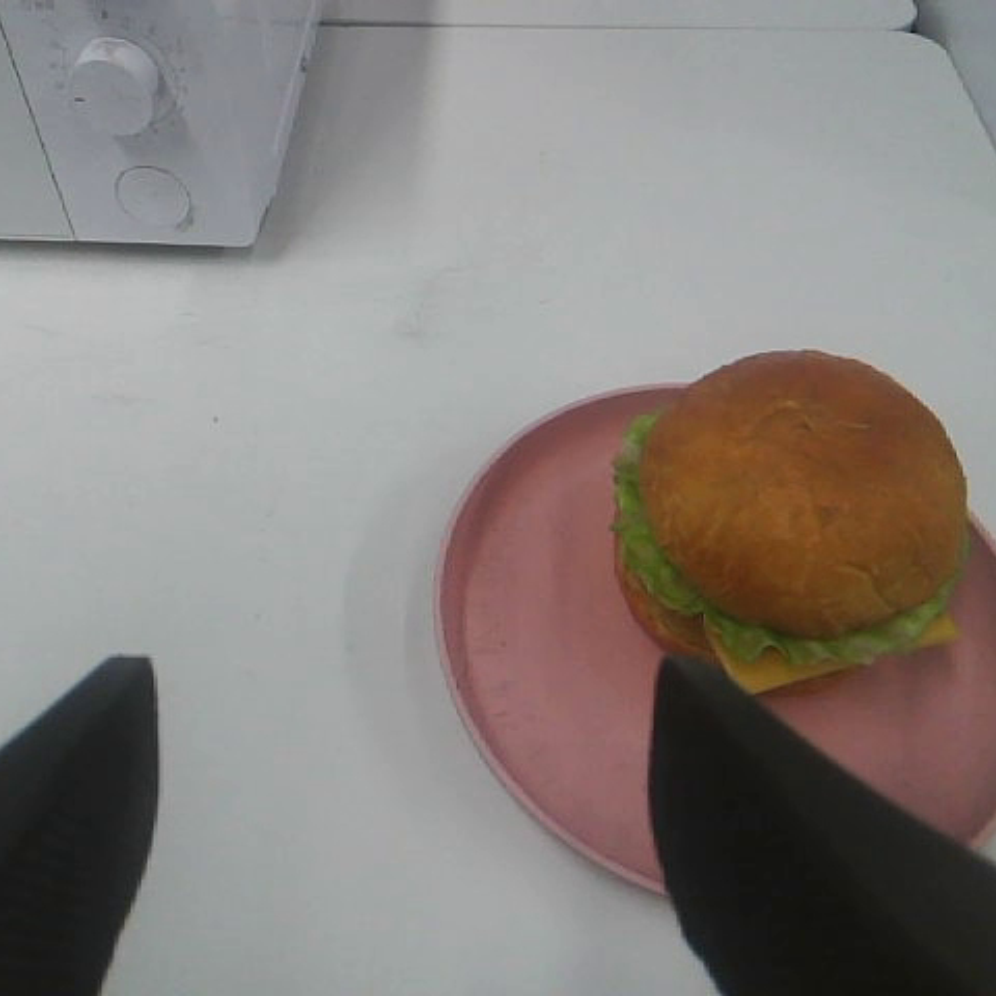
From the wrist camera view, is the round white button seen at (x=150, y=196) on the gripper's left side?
Yes.
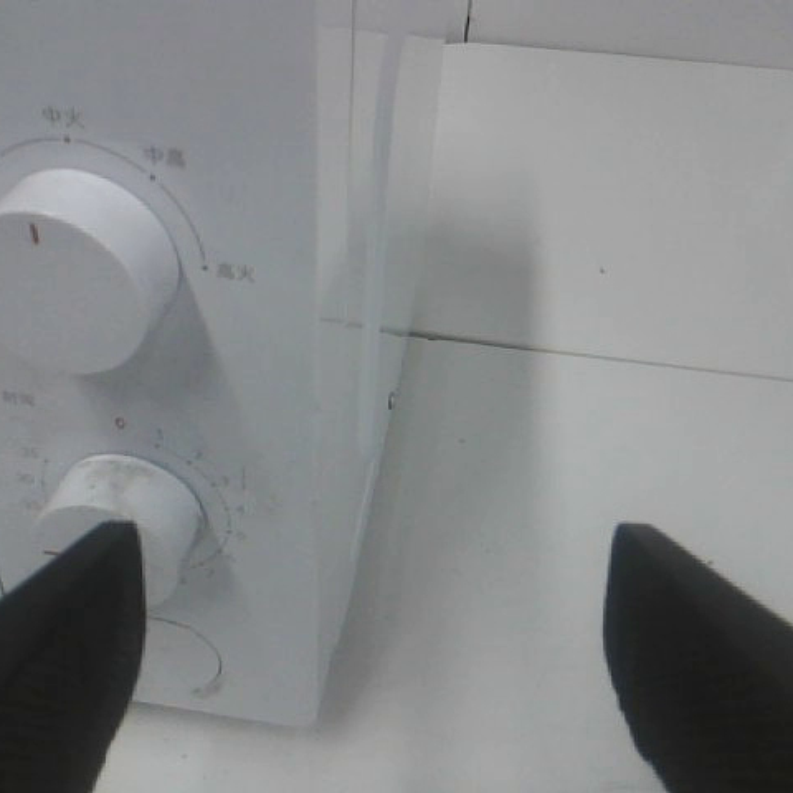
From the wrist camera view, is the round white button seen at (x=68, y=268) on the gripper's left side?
Yes.
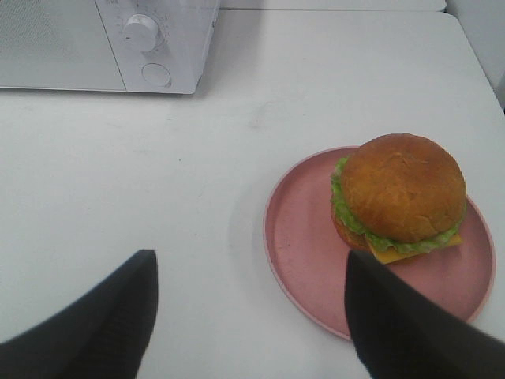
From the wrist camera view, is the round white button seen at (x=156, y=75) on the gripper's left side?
Yes.
